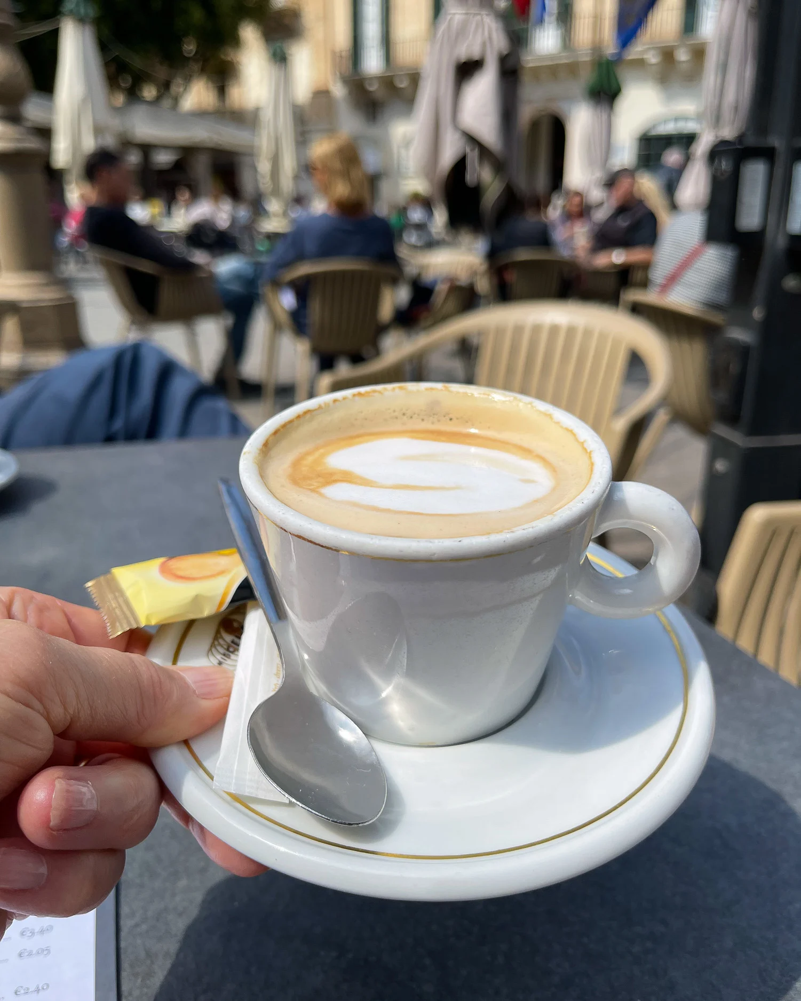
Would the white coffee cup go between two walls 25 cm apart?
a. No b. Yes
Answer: b
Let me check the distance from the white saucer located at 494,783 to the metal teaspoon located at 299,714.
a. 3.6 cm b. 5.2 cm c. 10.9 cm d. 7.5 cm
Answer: b
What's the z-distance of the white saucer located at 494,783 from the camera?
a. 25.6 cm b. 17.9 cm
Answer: a
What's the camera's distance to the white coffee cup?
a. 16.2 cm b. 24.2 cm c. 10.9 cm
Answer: b
